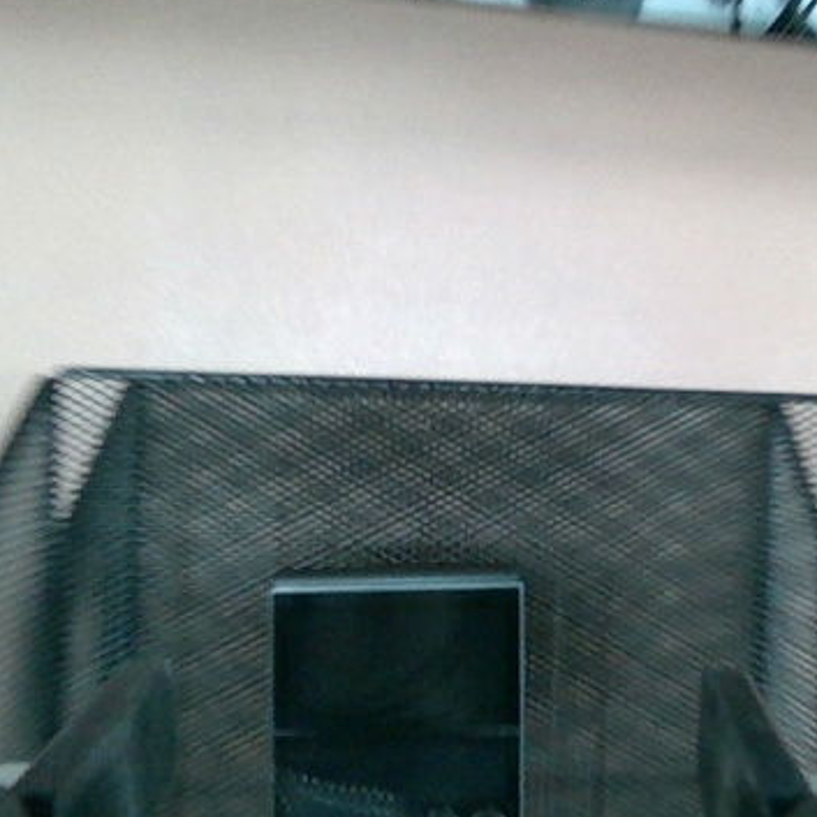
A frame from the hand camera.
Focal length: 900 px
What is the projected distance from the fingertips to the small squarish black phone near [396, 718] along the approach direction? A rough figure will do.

10 centimeters.

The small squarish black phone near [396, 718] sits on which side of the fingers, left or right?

Left.

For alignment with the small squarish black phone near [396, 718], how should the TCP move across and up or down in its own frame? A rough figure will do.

2 centimeters to the left; 6 centimeters down.

